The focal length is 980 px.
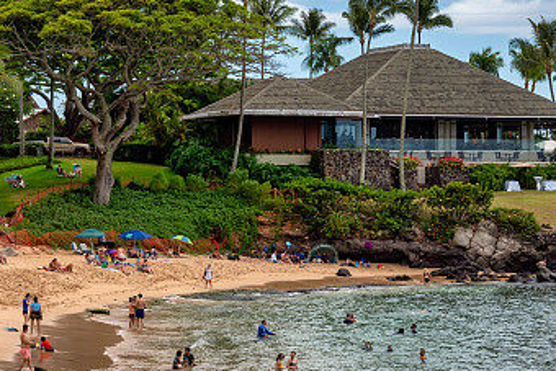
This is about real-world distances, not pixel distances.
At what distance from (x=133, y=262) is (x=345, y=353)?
2063cm

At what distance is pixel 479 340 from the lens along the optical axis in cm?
3965

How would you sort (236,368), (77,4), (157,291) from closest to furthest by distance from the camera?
(236,368) → (157,291) → (77,4)

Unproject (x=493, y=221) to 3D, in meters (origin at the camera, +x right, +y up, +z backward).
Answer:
(14.18, -2.37, -64.31)

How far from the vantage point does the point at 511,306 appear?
49304mm

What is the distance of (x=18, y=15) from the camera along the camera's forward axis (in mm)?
58752

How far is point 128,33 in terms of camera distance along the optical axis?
59916 millimetres

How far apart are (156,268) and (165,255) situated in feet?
13.6

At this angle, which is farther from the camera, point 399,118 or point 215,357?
point 399,118

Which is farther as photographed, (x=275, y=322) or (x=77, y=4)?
(x=77, y=4)

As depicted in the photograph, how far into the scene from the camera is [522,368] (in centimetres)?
3445

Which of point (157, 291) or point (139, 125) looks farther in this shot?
point (139, 125)

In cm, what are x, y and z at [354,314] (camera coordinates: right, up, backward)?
(344, -583, -4420)

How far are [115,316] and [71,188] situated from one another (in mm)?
24865

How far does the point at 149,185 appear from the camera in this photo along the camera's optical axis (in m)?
68.0

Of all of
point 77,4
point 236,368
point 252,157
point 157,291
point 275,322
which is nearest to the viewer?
point 236,368

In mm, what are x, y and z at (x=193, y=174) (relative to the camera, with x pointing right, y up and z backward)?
(-5965, 812, -69887)

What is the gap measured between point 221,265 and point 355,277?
788cm

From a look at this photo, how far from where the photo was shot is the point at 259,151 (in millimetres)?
72070

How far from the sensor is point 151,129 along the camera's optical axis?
7682 centimetres

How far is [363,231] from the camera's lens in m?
64.2

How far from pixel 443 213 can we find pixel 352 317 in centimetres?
2380

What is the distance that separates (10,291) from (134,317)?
7.31 metres
